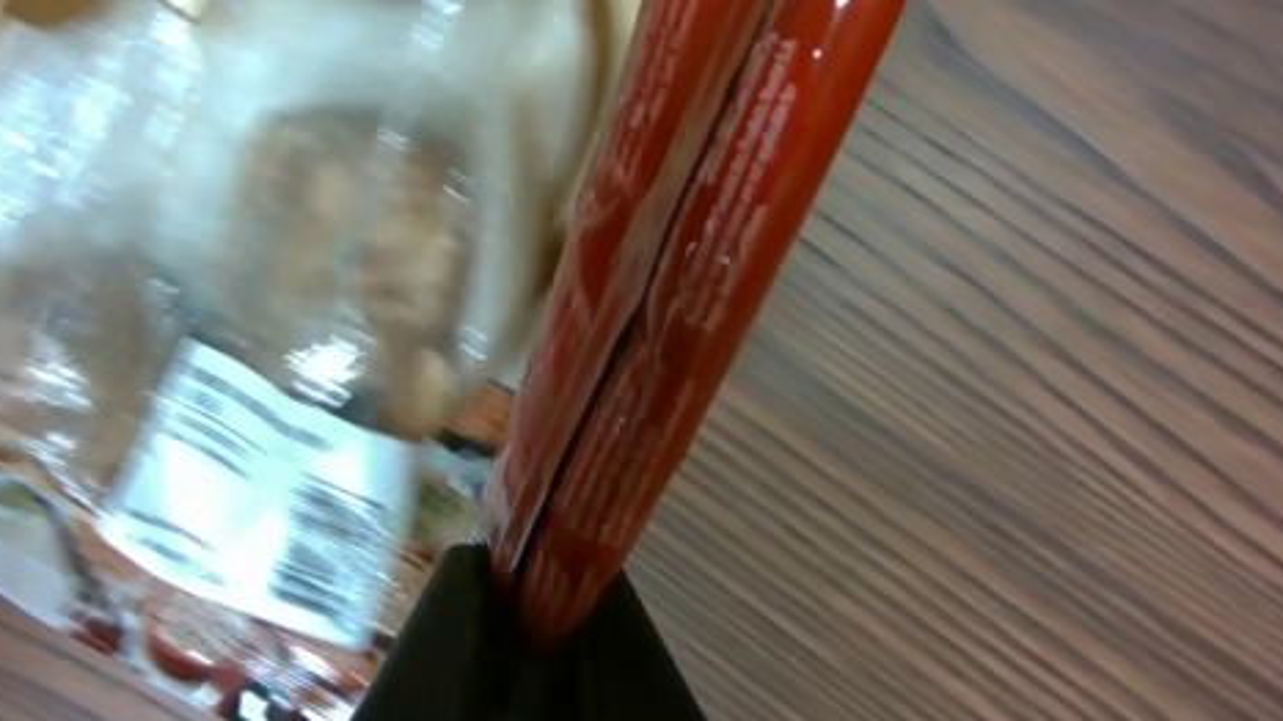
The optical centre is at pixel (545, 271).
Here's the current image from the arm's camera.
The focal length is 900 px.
What are the camera-frame x, y, z coordinates of the white printed label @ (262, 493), in centimeters? The axes are x forward, y right, z down.
Answer: (15.6, -5.0, 3.9)
What is the 3D position of the barcode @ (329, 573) relative to the camera, given as x, y, z in centimeters with axes x forward, y right, z down?
Answer: (15.6, -3.8, 5.3)
